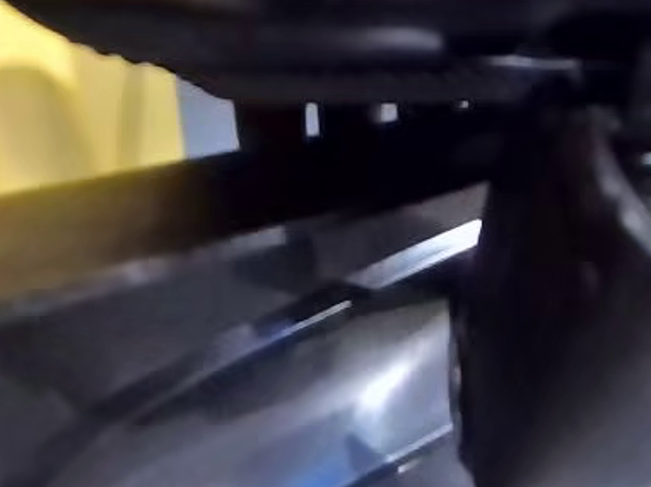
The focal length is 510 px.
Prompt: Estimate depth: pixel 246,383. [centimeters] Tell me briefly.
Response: Pixel 246,383 has a depth from the camera of 8.5 cm.

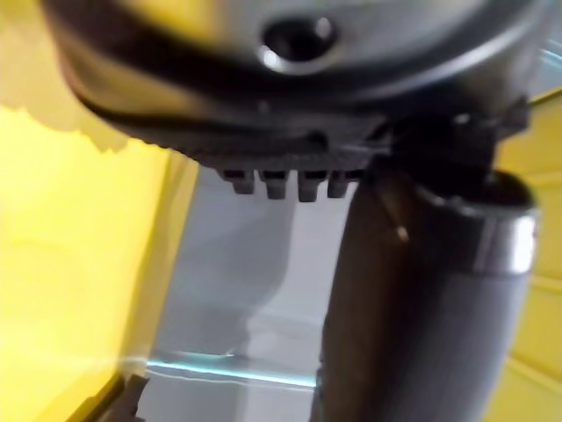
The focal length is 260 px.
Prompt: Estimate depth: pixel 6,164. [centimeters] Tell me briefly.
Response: Pixel 6,164 has a depth from the camera of 11.3 cm.

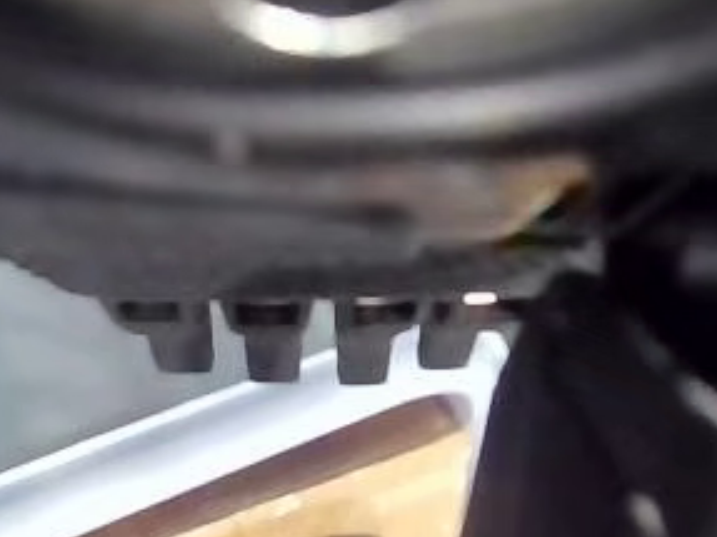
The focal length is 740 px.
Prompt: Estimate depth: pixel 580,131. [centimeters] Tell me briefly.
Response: Pixel 580,131 has a depth from the camera of 5.1 cm.

